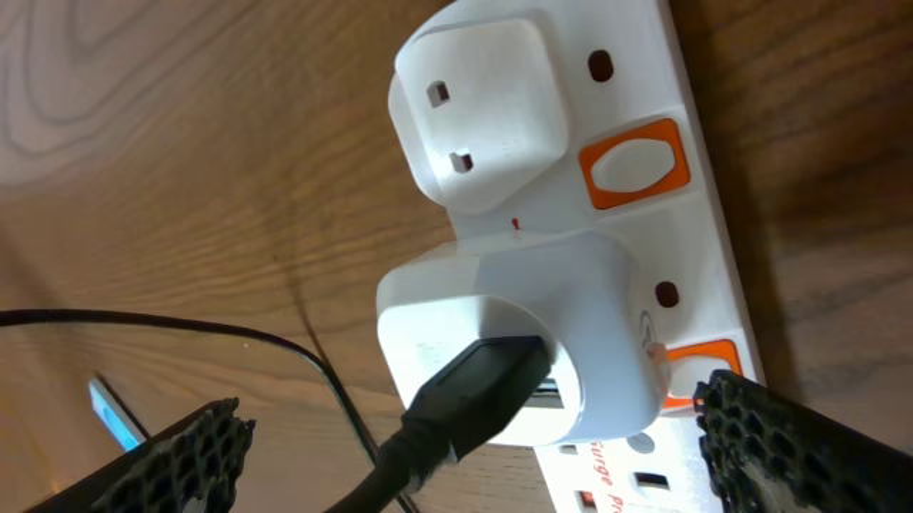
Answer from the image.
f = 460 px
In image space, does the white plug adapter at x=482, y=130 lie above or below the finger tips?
above

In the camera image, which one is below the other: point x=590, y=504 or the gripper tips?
point x=590, y=504

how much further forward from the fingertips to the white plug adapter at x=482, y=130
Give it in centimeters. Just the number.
4.6

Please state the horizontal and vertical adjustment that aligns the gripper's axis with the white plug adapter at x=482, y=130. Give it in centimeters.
right: 0.7, then up: 5.1

